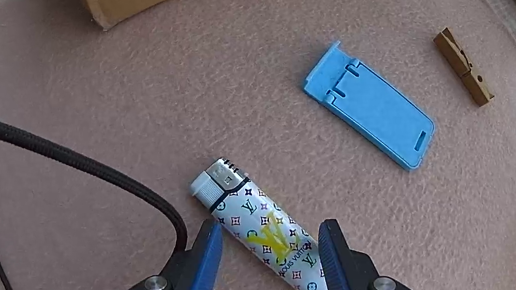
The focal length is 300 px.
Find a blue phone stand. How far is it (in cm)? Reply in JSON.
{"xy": [370, 104], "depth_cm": 15.3}
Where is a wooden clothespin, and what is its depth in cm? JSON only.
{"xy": [464, 66], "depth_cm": 16.6}
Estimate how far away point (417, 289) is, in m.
0.136
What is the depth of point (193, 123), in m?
0.141
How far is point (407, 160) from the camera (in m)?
0.148
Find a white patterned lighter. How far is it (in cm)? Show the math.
Position in the image: (262, 230)
Edge pixels: (252, 252), (286, 214)
Size in pixels = √((286 − 252)² + (252 − 214)²) = 51 px
Actual size ≈ 2.2 cm
Distance = focal length × actual size / size in pixels = 300 × 2.2 / 51 = 12.9 cm
